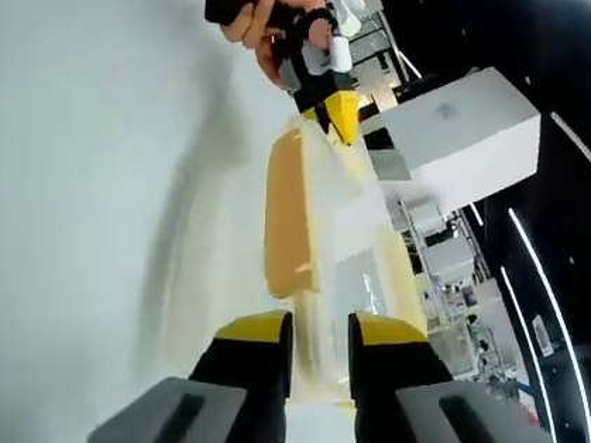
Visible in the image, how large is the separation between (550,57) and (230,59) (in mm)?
3175

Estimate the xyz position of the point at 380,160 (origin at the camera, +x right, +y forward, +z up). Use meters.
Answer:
(0.522, 1.749, 0.375)

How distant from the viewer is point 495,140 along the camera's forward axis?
95.30 inches

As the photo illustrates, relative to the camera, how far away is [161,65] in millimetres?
208

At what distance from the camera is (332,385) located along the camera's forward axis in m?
0.11

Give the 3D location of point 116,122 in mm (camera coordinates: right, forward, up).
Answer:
(-114, 153, 58)

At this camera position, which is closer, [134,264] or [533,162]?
[134,264]

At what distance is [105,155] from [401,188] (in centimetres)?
296.0

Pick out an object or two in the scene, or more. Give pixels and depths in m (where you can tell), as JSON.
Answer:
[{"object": "storage box", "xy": [339, 250]}, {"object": "white box", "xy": [466, 137], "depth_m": 2.521}, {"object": "white desk", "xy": [21, 193]}]

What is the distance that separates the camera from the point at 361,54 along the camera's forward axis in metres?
6.50

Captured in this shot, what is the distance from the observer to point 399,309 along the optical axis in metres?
0.22

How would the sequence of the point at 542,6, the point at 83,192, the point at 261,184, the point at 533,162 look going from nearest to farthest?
the point at 83,192
the point at 261,184
the point at 542,6
the point at 533,162

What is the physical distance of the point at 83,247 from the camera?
115 millimetres

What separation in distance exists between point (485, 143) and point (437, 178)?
0.64 metres

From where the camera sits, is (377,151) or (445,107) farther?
(445,107)

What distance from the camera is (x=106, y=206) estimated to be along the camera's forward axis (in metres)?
0.13

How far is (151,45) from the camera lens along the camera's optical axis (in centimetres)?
19.9

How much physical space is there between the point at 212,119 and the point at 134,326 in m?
0.20
